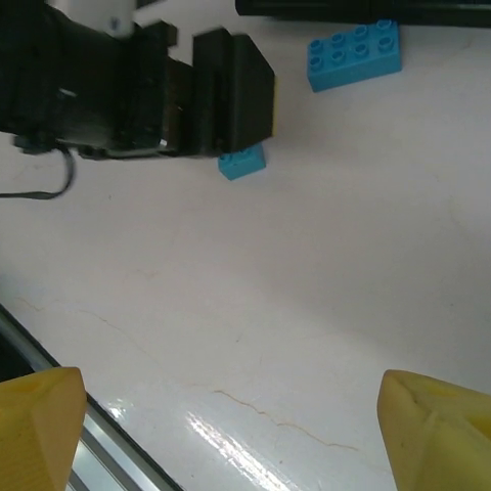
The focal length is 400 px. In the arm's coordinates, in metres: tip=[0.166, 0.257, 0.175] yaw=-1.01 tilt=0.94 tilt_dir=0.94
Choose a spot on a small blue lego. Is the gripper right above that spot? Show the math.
Small blue lego: at (363, 53)
Going straight down, the gripper lands at: (358, 401)
Error right in the picture ≈ 0.034 m
Error up in the picture ≈ 0.223 m
Picture right, in the arm's axes = (cos(yaw), sin(yaw)) = (cos(-1.01), sin(-1.01)) = (0.532, -0.847)
Picture up, in the arm's axes = (-sin(yaw), cos(yaw)) = (0.847, 0.532)
Move = error right * picture right + error up * picture up = 0.034 * (0.532, -0.847) + 0.223 * (0.847, 0.532) = (0.207, 0.090) m
New position = tip + move = (0.166, 0.257) + (0.207, 0.090) = (0.373, 0.347) m
Length of the move = sqrt(0.207^2 + 0.090^2) = 0.226 m
Lined up (within 0.02 m)? 0.226 >= 0.02, so no
